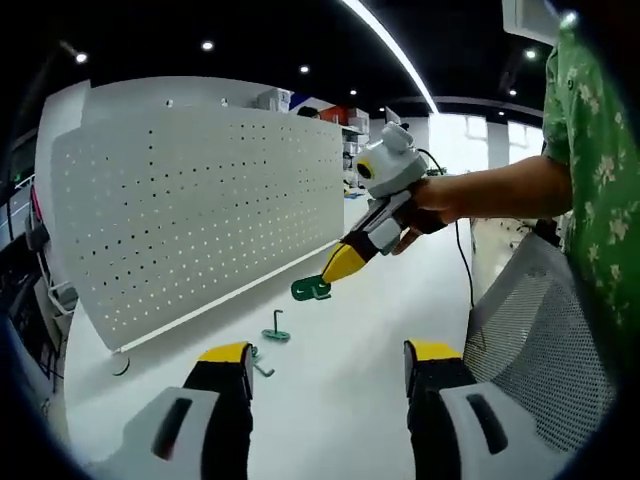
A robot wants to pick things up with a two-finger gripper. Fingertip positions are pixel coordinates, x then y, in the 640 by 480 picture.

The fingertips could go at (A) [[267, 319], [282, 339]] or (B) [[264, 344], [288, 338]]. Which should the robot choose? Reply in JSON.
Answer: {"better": "A", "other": "misses"}

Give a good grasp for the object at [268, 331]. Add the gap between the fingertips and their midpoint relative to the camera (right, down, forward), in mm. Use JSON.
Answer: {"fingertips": [[278, 314], [285, 340]], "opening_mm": 65, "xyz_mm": [-69, 127, 307]}

